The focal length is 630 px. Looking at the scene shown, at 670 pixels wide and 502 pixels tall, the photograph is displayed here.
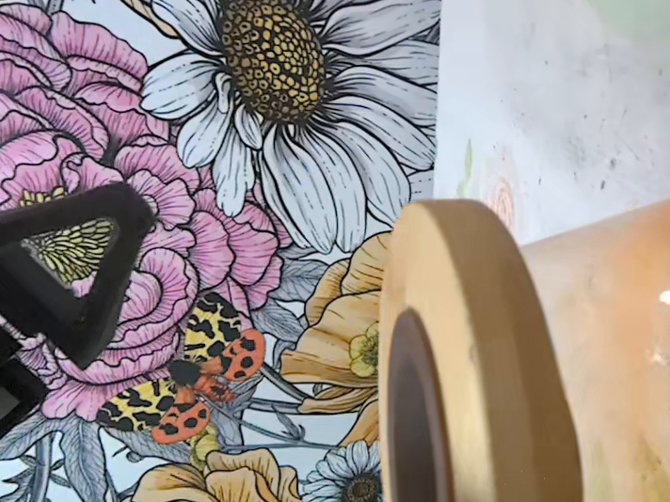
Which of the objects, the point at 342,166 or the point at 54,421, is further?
the point at 54,421

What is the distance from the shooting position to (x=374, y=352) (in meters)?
0.680

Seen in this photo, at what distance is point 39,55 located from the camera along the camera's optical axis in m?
0.554

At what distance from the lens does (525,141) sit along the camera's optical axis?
32.2 centimetres

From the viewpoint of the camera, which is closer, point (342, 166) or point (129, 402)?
point (342, 166)

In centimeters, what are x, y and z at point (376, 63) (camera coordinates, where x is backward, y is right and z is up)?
(-56.6, 4.0, 15.5)

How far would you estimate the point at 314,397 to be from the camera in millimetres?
694

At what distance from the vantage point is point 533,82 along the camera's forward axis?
1.002ft

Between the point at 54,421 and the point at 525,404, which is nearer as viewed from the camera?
the point at 525,404

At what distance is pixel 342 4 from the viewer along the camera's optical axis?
0.546 meters

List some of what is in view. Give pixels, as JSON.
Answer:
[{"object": "wooden ring", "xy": [483, 384]}]

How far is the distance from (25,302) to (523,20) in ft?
0.805

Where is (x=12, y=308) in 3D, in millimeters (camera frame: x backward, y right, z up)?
(-286, -112, -18)

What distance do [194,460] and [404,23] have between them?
446 mm

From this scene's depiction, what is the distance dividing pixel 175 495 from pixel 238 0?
1.495 ft

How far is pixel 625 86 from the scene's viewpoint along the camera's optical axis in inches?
8.45

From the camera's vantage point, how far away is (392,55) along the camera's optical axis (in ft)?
1.851

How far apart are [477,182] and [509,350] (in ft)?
1.121
